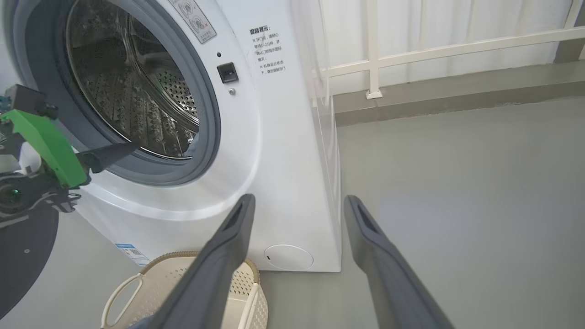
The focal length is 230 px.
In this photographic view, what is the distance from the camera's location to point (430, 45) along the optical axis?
90.8 cm

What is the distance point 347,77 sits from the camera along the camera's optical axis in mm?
1020

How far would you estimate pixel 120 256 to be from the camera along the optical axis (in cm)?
68.5

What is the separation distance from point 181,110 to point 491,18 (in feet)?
3.874

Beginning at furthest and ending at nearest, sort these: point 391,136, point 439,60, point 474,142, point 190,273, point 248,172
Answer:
point 439,60 > point 391,136 > point 474,142 > point 248,172 > point 190,273

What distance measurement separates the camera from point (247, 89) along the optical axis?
280mm

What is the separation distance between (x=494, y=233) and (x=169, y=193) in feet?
2.282

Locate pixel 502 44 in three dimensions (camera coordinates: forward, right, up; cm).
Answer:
(84.7, 83.5, 47.2)

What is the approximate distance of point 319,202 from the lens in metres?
0.356

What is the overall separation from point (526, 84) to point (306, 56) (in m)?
1.091

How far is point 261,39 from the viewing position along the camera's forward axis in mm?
228

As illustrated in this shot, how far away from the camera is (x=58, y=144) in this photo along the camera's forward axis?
0.211 meters

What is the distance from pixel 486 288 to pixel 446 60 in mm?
959

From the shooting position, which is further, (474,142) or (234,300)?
(474,142)

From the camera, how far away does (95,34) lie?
0.491m

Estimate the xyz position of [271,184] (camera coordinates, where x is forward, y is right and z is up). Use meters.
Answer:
(0.347, -0.033, -0.034)

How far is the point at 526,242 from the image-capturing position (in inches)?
17.59

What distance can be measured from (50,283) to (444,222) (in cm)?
116.9

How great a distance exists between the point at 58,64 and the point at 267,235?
18.62 inches

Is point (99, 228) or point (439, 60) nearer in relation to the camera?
point (99, 228)

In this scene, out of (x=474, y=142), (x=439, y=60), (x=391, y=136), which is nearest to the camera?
(x=474, y=142)

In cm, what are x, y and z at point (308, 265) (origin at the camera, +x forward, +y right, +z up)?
(46.9, 3.3, -21.5)

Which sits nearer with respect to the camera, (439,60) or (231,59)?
(231,59)
